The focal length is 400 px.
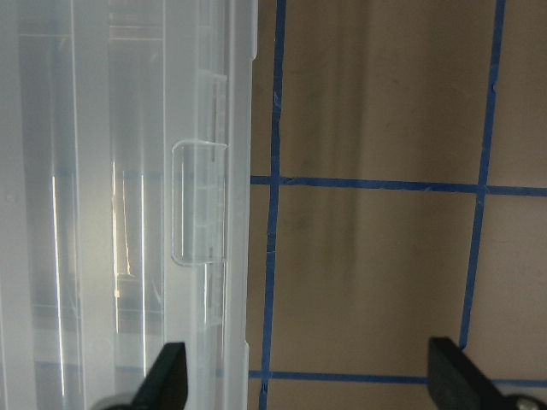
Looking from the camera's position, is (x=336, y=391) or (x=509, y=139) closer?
(x=509, y=139)

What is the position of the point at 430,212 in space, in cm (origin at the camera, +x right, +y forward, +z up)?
(18.0, 45.8, -0.7)

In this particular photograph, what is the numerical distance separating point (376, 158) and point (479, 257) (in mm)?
171

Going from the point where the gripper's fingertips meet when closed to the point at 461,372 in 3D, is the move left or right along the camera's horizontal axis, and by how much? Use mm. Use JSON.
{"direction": "right", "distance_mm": 44}

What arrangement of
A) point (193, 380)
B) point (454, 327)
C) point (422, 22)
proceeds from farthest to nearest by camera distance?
point (454, 327) → point (422, 22) → point (193, 380)

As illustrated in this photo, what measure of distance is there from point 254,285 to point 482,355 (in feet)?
0.96

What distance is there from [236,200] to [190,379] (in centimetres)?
15.7

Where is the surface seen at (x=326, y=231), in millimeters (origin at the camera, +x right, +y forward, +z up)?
(60, 461, -29)

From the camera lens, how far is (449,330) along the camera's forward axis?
0.48 meters

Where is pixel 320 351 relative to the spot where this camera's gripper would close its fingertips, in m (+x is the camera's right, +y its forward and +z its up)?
(0.044, 0.324, -0.119)

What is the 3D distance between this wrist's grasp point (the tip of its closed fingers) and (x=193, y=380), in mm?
209

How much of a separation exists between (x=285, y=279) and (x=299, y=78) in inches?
9.08

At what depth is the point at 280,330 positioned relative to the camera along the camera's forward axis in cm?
48.0

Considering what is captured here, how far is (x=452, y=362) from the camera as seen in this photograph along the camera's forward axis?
0.12 metres

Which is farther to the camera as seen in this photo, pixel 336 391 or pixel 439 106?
pixel 336 391

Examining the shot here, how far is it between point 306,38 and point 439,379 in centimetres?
38.1

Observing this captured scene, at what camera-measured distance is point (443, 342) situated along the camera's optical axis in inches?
5.40

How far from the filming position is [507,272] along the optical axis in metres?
0.47

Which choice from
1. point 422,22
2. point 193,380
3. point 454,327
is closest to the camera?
point 193,380

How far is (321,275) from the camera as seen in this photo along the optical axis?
0.47 metres

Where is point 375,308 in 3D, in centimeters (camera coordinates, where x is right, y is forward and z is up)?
(12.1, 47.6, -12.3)

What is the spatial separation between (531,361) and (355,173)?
1.059 ft

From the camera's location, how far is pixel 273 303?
47.4cm

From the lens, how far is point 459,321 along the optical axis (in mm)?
478

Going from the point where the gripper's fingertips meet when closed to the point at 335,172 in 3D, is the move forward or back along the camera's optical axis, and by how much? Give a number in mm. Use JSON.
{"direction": "forward", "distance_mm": 290}

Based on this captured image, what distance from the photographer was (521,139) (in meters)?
0.45

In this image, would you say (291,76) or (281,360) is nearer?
(291,76)
